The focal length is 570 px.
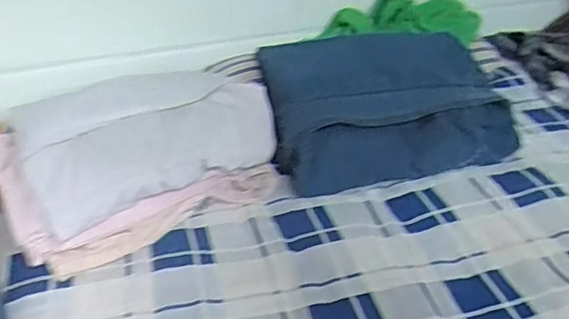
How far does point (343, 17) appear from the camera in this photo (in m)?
1.02

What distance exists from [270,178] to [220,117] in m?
0.10

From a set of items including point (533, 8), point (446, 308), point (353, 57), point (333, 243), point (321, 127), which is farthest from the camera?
point (533, 8)

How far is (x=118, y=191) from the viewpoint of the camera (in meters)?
0.64

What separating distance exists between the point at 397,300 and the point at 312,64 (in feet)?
1.30

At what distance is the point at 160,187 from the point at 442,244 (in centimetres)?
32.8

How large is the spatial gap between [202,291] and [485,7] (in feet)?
2.94

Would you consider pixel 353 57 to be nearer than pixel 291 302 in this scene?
No

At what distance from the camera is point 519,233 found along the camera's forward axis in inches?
26.56

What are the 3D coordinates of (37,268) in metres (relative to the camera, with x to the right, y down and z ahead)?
(-0.256, 0.113, 0.595)

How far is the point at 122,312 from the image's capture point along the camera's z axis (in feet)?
1.84

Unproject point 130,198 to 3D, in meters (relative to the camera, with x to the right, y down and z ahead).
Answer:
(-0.171, 0.043, 0.637)

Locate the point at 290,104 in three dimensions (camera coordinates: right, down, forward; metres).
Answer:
(0.008, -0.074, 0.766)

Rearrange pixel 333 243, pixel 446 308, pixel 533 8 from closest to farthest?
pixel 446 308
pixel 333 243
pixel 533 8

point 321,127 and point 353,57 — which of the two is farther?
point 353,57

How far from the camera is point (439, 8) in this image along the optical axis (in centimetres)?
106.7

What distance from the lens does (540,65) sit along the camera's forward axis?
1085 millimetres

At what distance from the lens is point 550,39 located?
1.10 metres

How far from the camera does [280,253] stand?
65.0cm

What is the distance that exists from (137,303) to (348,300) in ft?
0.69

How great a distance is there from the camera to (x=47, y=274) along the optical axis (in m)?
0.60

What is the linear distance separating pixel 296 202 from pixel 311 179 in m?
0.04

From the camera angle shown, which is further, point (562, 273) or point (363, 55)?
point (363, 55)
